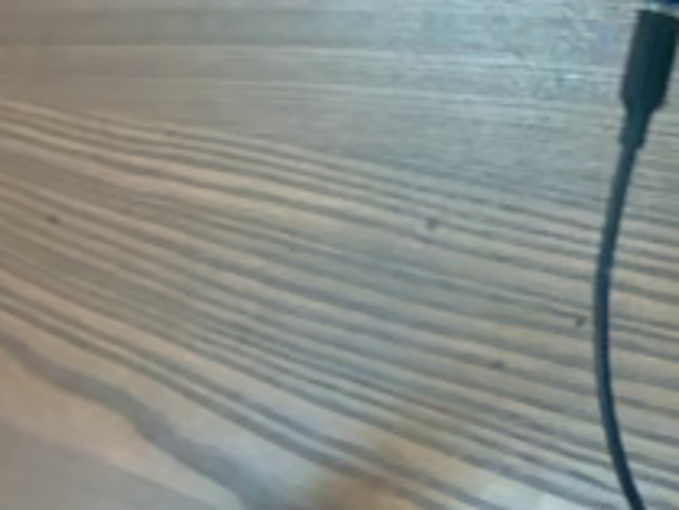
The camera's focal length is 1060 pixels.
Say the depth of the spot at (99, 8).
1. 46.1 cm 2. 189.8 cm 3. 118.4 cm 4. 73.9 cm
1
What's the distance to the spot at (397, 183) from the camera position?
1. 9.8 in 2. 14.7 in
2
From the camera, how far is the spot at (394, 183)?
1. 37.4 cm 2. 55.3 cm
1
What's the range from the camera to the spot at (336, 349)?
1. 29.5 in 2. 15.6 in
2
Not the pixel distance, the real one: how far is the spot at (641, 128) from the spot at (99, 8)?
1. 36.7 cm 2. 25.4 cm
2
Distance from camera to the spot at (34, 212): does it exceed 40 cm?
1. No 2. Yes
2
